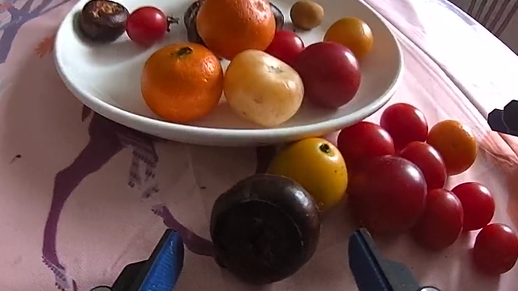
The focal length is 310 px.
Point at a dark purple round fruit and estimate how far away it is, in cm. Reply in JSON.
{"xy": [265, 222], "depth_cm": 11.0}
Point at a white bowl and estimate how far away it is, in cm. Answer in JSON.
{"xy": [101, 76], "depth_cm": 17.6}
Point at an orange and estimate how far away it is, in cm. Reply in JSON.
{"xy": [182, 76], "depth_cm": 13.9}
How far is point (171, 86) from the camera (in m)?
0.139
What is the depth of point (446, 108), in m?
0.228
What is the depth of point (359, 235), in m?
0.110
